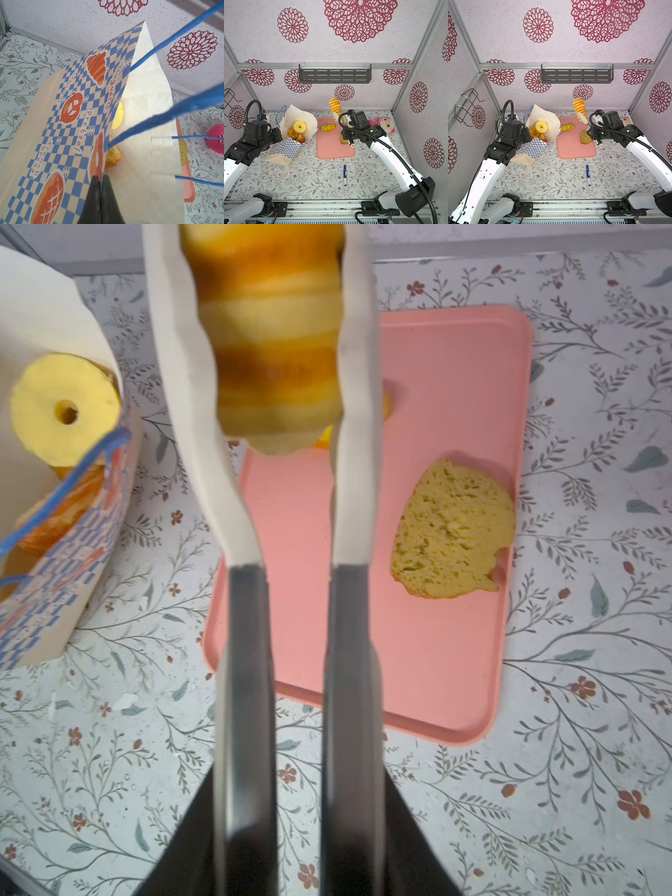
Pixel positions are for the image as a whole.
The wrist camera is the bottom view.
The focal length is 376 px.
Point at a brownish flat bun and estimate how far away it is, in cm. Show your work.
Location: (451, 529)
Edge pixels: (437, 598), (474, 467)
Apparent size = sqrt((474 - 437)**2 + (598 - 467)**2) = 136 px
Actual size ~ 11.2 cm
Depth = focal length * actual size / apparent size = 376 * 11.2 / 136 = 31.0 cm
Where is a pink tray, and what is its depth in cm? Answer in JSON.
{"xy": [434, 660], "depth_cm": 32.2}
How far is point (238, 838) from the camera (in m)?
0.060
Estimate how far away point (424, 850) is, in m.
0.065
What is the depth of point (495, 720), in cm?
29.0
